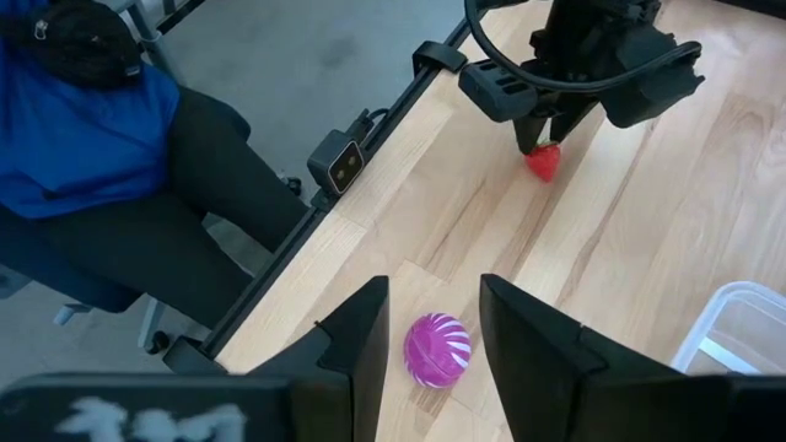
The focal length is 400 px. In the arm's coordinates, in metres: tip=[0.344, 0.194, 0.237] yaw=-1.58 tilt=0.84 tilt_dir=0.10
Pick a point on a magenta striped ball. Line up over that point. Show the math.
Magenta striped ball: pixel (436, 350)
Where the gripper would land: (440, 374)
Offset right in the image ≈ -0.002 m
Offset up in the image ≈ 0.016 m
Image right, in the arm's axes = (cos(yaw), sin(yaw)) = (cos(-1.58), sin(-1.58)) = (-0.009, -1.000)
Image up, in the arm's axes = (-sin(yaw), cos(yaw)) = (1.000, -0.009)
Move = offset right * image right + offset up * image up = -0.002 * (-0.009, -1.000) + 0.016 * (1.000, -0.009) = (0.016, 0.002) m
Target = tip + move = (0.344, 0.194) + (0.016, 0.002) = (0.360, 0.196) m
Length of the move = sqrt(0.016^2 + 0.002^2) = 0.016 m
Already lined up (within 0.02 m)? 0.016 < 0.02, so yes
